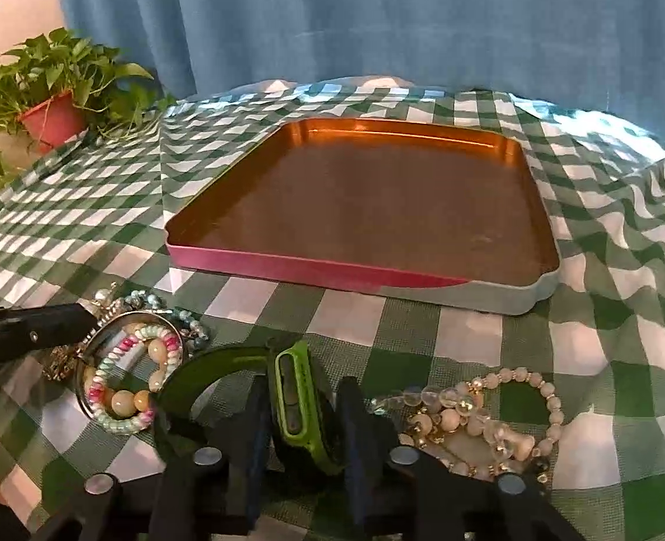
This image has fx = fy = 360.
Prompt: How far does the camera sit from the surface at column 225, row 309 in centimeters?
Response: Roughly 18.4 centimetres.

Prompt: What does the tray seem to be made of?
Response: It looks like shiny metal.

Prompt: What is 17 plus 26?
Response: 43

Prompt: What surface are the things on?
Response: They are on a table covered with a green and white checked cloth.

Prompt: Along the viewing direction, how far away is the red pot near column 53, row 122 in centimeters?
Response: Roughly 49.4 centimetres.

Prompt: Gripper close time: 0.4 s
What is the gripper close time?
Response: 0.4 s

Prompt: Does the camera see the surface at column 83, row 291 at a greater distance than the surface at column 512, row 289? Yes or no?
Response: Yes.

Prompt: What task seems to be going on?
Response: Picking up a green watch or wristband

